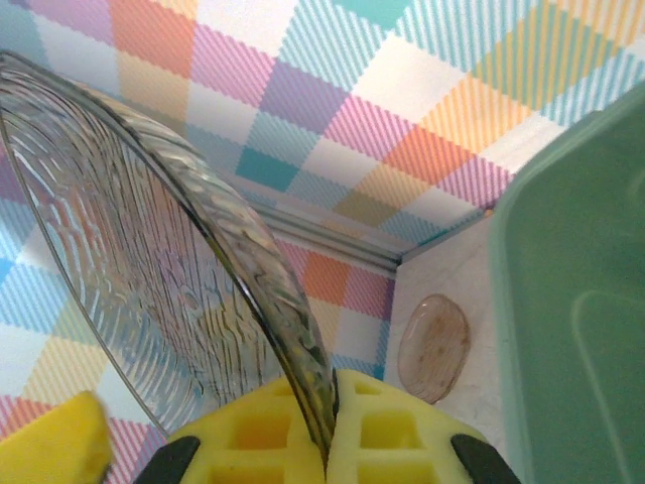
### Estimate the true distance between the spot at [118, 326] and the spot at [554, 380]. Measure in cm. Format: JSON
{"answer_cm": 20.1}

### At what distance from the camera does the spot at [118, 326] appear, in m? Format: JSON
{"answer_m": 0.173}

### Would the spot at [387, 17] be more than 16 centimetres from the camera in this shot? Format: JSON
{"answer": true}

